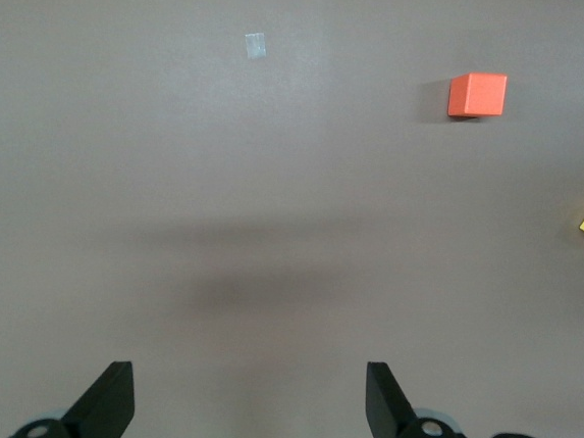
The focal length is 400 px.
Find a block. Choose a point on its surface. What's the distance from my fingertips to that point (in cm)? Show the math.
Where the fingertips would meet: pixel (251, 370), depth ≈ 16.4 cm
Block: pixel (475, 91), depth ≈ 48.5 cm
Ahead = object depth - fingertip depth = 48.5 - 16.4 = 32.1 cm
Right of the fingertips ≈ 25.7 cm
Down from the fingertips ≈ -22.3 cm
Distance = √(ahead² + right² + down²) = √(32.1² + 25.7² + (-22.3)²) = 46.8 cm
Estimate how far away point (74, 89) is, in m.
0.512
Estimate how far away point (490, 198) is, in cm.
56.6
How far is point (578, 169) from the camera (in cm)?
56.3
